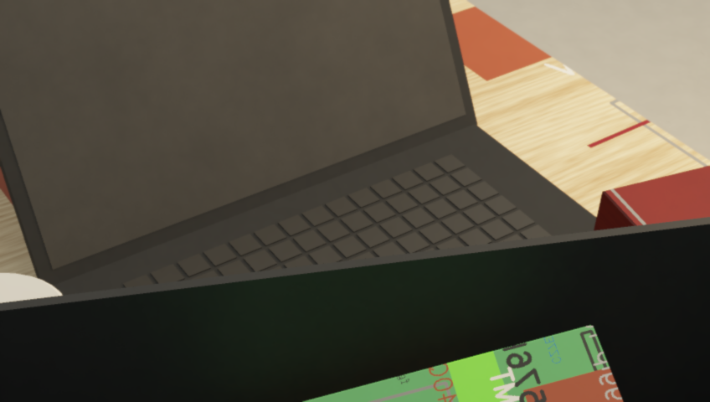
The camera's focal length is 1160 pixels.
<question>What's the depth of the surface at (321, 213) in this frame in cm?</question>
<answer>79.2</answer>
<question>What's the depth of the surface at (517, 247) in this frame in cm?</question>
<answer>45.2</answer>
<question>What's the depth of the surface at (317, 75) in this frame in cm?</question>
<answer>81.2</answer>
